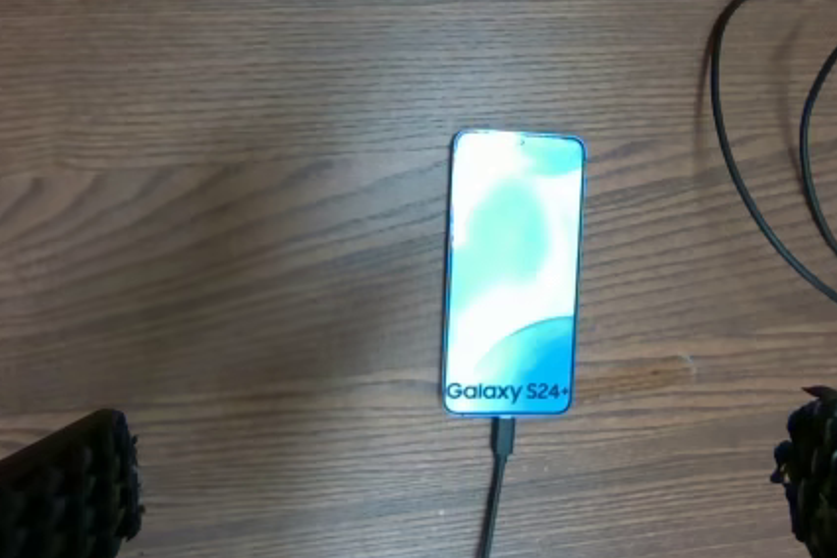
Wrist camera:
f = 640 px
How wide is the phone, for grasping purposes in mm? Tell me briefly.
Answer: For the phone, the width is 76 mm.
Let me know the depth of the phone. Answer in mm. Tell me briefly.
Answer: The z-distance from the camera to the phone is 353 mm.
how big is the phone lengthwise
Answer in mm. Tell me briefly.
Answer: At full length, the phone measures close to 157 mm.
